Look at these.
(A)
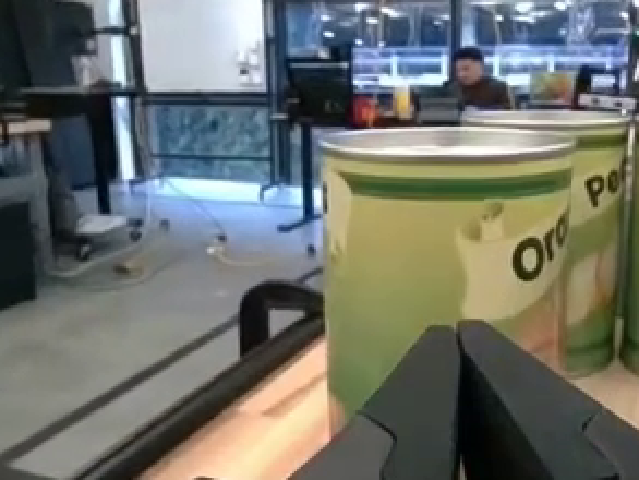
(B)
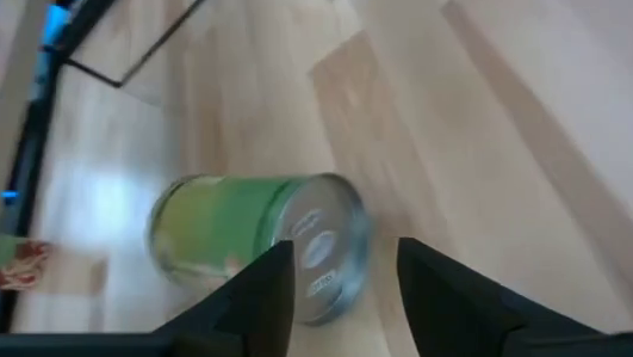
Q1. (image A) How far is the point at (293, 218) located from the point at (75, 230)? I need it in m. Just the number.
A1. 1.57

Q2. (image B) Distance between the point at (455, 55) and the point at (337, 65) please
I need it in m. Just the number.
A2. 0.08

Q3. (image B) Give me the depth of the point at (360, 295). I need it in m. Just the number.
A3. 0.19

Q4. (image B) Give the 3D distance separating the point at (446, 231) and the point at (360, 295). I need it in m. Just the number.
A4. 0.05

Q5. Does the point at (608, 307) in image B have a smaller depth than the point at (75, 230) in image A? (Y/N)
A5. Y

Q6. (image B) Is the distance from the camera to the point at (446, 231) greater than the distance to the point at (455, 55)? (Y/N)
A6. N

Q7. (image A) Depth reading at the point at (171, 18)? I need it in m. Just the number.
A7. 5.51

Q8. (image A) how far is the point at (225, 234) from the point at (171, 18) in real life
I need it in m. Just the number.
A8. 1.91

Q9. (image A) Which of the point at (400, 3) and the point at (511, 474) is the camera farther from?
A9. point at (400, 3)

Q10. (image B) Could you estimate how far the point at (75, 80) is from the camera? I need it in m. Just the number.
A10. 0.62

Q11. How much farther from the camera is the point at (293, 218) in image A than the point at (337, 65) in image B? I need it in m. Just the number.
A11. 4.83

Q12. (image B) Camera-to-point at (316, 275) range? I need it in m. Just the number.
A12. 0.17

